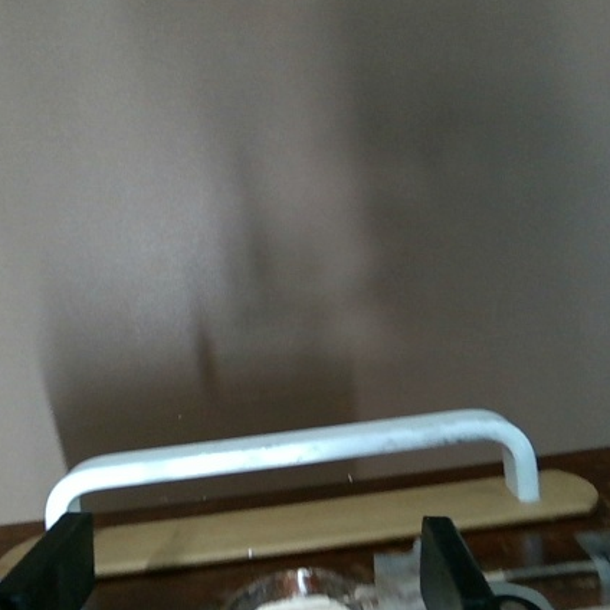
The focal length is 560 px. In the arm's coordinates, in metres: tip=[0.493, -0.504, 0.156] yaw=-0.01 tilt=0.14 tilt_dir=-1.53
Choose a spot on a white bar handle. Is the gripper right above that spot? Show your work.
White bar handle: pixel (295, 455)
Where the gripper would land: (273, 359)
Gap right in the picture ≈ 0.011 m
Gap up in the picture ≈ 0.011 m (measured parallel to the ground, though from here the point appears below the landing spot)
Picture right, in the arm's axes = (cos(yaw), sin(yaw)) = (cos(-0.01), sin(-0.01)) = (1.000, -0.010)
Picture up, in the arm's axes = (-sin(yaw), cos(yaw)) = (0.010, 1.000)
Move = gap right · picture right + gap up · picture up = 0.011 · (1.000, -0.010) + 0.011 · (0.010, 1.000) = (0.011, 0.011) m
Goal = tip + move = (0.493, -0.504) + (0.011, 0.011) = (0.504, -0.493) m
Length of the move = √(0.011² + 0.011²) = 0.016 m
Lined up (within 0.02 m)? 0.016 < 0.02, so yes
